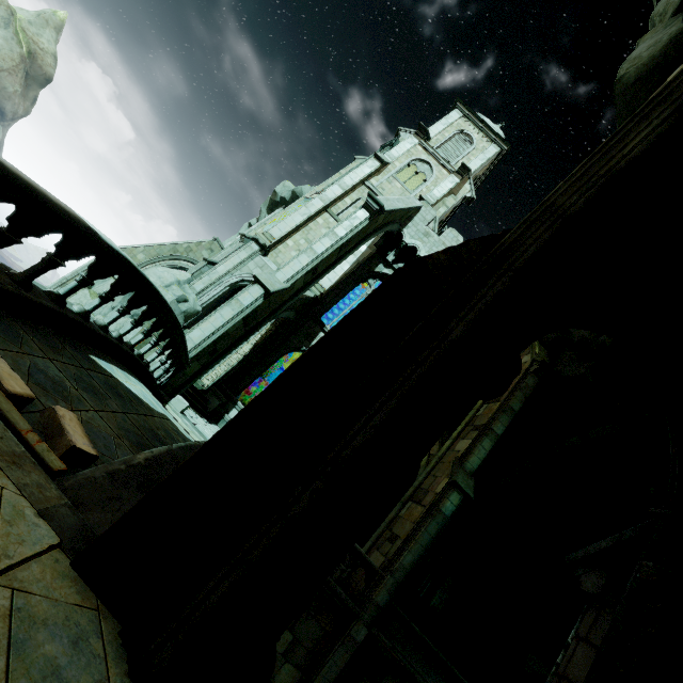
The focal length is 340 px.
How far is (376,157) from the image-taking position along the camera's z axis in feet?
74.3

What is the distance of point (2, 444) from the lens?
238 centimetres

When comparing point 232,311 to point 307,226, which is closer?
point 232,311

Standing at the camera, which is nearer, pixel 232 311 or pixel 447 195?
pixel 232 311

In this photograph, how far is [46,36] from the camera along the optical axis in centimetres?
4681

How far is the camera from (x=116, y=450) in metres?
4.00

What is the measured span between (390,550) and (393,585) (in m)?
1.09

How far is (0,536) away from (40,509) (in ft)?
2.20

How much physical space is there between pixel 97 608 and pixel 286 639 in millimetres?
10744

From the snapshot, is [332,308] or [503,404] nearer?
[503,404]

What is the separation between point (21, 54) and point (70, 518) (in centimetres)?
7000

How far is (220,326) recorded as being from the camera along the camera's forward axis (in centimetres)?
1181

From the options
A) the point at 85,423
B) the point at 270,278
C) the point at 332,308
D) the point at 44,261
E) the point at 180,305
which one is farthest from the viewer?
the point at 332,308

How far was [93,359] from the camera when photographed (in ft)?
19.2

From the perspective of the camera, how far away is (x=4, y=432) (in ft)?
8.20

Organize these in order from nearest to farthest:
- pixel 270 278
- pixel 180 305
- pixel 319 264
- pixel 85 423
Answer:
pixel 85 423 → pixel 270 278 → pixel 319 264 → pixel 180 305

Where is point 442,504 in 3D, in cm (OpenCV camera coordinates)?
(341, 551, 1155)

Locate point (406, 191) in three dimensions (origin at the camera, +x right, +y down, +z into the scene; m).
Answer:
(4.36, -10.13, 23.06)

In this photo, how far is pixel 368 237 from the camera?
54.8 feet

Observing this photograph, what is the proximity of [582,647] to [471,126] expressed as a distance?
3236 cm

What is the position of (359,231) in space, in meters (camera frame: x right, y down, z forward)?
(0.78, -4.88, 15.09)

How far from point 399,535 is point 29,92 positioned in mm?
72135

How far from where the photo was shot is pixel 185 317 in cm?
1727
